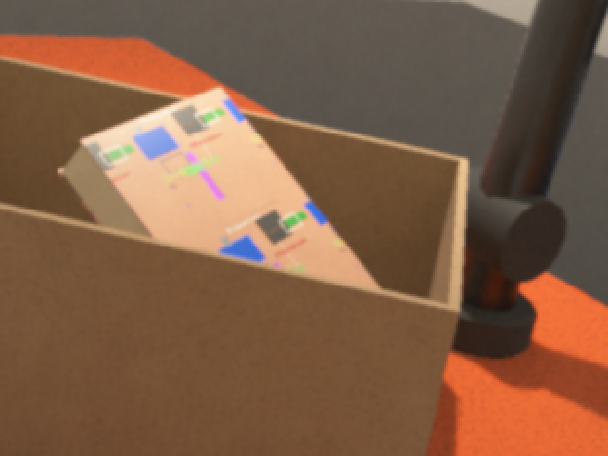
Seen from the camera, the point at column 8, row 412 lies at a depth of 752 millimeters.
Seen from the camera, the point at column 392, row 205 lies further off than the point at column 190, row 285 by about 277 millimeters.
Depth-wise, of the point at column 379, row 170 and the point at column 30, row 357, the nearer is the point at column 30, row 357.
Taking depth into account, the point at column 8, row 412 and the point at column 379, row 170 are 358 millimeters apart.
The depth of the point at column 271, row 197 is 854 millimeters.
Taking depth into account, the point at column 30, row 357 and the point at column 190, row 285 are 108 millimeters apart.
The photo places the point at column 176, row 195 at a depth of 804 millimeters.
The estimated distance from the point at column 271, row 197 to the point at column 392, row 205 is 161 millimeters.
